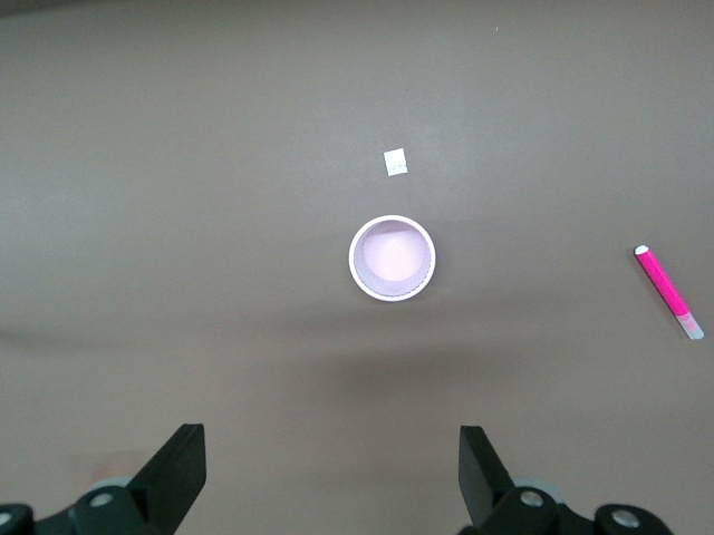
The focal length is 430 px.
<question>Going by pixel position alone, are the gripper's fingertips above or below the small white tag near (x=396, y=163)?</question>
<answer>Below.</answer>
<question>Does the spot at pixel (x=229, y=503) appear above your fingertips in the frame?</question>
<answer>No.</answer>
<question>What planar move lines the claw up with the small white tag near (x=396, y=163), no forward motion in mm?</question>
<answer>53 millimeters right, 162 millimeters up.</answer>
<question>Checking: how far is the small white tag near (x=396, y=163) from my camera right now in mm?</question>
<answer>Approximately 523 millimeters.</answer>
